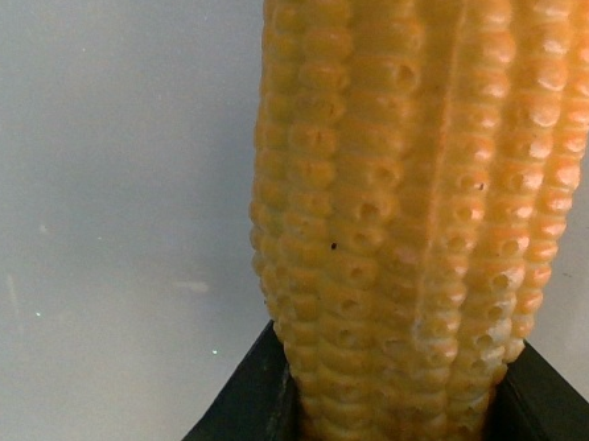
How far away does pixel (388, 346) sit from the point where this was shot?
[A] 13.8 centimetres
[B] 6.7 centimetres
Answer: B
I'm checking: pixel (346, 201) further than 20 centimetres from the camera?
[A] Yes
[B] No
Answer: B
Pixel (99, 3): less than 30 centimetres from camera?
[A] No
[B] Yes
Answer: B
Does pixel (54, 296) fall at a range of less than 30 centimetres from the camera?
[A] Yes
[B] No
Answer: A
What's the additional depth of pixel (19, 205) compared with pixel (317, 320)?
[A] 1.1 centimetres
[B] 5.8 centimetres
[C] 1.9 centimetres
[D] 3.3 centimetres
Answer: B
